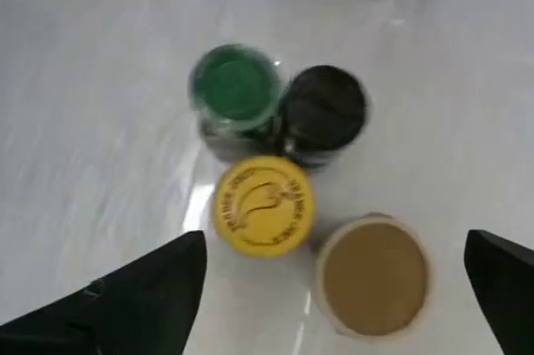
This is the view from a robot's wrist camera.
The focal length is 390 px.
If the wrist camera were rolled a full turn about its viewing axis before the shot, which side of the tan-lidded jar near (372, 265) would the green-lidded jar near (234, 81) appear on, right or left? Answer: left
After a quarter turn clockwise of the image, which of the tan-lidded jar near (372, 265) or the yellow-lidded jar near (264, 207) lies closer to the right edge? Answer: the yellow-lidded jar
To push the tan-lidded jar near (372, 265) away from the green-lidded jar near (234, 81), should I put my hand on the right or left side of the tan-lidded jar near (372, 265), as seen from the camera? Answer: left
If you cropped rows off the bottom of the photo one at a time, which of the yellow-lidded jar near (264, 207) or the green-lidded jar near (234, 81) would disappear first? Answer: the yellow-lidded jar
